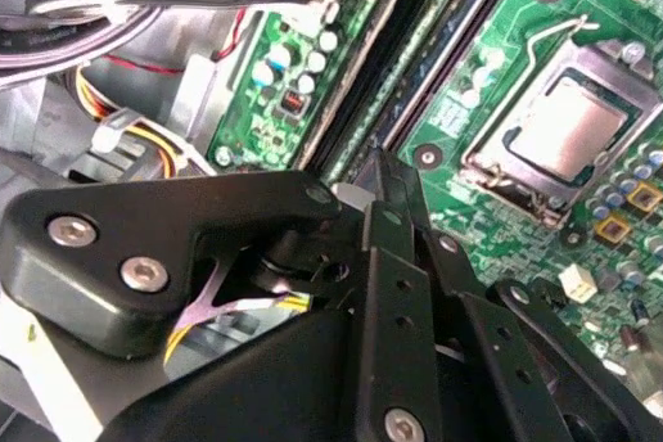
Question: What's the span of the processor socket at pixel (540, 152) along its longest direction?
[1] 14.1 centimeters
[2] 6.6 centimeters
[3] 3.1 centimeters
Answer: 2

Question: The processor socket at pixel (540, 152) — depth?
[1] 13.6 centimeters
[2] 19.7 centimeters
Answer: 2

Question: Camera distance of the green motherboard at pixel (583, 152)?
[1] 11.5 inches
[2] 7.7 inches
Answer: 2

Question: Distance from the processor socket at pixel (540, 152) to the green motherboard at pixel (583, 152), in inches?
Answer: 0.6 inches.

